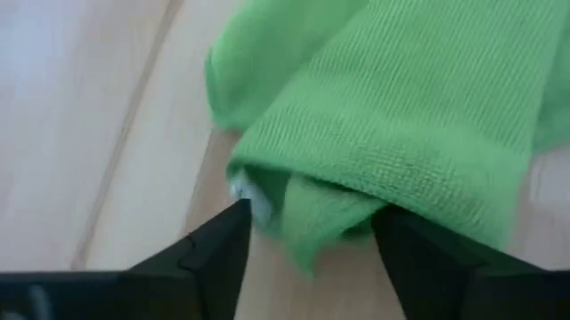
Q: does the gripper need to shift right to line up with the green towel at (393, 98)
Return a boolean.
A: true
Q: The green towel - up or down from the tool axis in the wrist image?
A: up
